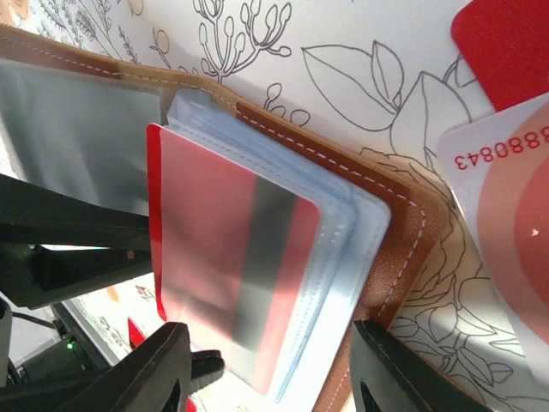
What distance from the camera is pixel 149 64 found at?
12.5cm

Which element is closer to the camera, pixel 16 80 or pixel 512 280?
pixel 512 280

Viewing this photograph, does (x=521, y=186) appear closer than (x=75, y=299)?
Yes

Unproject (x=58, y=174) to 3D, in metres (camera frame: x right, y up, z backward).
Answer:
(-0.081, 0.012, -0.136)

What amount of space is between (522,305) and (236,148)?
0.224ft

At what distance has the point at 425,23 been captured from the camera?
2.45 inches

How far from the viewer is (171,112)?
0.335 feet

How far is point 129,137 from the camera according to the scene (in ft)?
0.37

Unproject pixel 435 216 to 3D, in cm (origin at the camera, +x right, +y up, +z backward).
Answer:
(3.2, -0.2, -7.4)

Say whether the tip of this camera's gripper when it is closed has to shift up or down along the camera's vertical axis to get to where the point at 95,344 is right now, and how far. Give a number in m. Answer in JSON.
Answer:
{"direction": "down", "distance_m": 0.127}

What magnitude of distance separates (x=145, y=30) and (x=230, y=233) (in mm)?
75

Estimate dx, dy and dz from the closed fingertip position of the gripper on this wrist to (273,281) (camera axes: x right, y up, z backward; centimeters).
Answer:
(0.0, 1.5, -0.1)

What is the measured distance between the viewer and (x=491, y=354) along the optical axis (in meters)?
0.08

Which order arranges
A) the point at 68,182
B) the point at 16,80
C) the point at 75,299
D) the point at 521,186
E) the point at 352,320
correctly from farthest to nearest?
the point at 75,299
the point at 68,182
the point at 16,80
the point at 352,320
the point at 521,186

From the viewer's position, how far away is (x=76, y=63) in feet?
0.37

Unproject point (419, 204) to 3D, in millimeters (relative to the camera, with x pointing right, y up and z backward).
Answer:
(30, 0, -75)

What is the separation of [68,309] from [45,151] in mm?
409

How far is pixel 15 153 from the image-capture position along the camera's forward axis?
0.14m

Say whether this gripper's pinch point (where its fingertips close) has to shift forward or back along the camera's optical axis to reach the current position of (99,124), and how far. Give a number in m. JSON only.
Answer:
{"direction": "forward", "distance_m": 0.020}

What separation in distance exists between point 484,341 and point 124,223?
104mm

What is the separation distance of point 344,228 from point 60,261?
11.9cm

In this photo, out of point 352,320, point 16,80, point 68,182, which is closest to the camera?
point 352,320

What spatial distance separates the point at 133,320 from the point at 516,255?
0.857ft

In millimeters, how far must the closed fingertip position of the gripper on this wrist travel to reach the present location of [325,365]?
17

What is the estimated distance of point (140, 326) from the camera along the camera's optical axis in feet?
0.86

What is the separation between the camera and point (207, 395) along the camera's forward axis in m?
0.21

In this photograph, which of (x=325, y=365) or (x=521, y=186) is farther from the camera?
(x=325, y=365)
